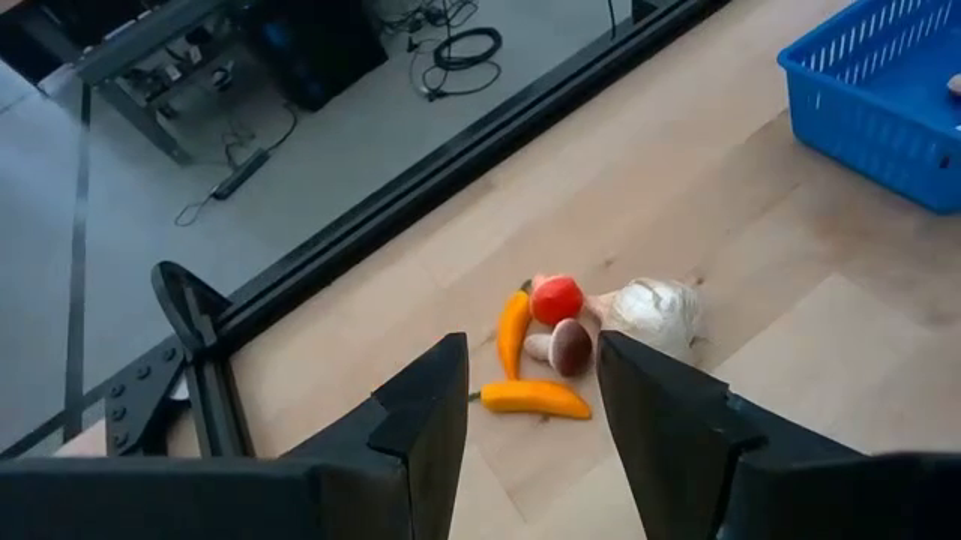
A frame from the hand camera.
- claw alignment to the blue basket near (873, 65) (inches; positive means left and up): -8.7, 3.0
- distance camera to the garlic bulb near (652, 309) (inches): 8.4
- tool tip to the blue basket along axis (inches): 8.6
